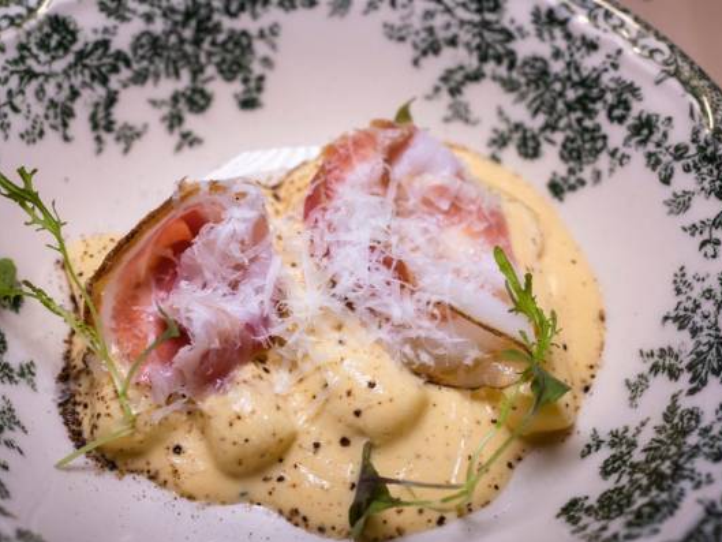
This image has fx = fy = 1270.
Input: Hey, how wide's the creamy yellow sauce located at 348,393? Roughly is fine.
Output: About 114 mm, judging by the image.
Input: what depth is the green leafy garnish located at 82,329 at
Roughly is fine.
Output: About 291 mm.
